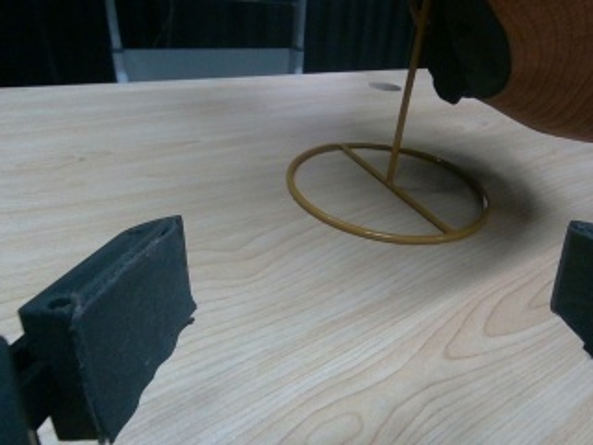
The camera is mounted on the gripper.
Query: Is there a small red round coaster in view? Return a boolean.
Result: false
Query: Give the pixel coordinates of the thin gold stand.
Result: column 390, row 190
